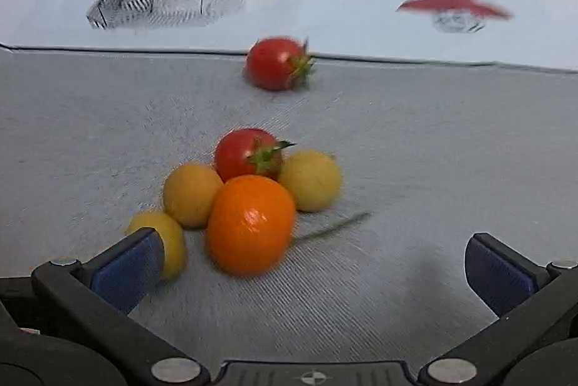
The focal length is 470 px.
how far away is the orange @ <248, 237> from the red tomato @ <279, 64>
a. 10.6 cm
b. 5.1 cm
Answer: a. 10.6 cm
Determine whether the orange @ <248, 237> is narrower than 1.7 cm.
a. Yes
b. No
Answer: b. No
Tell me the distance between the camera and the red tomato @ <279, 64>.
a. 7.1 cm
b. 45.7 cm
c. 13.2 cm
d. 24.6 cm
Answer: d. 24.6 cm
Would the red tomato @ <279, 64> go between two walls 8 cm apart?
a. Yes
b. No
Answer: a. Yes
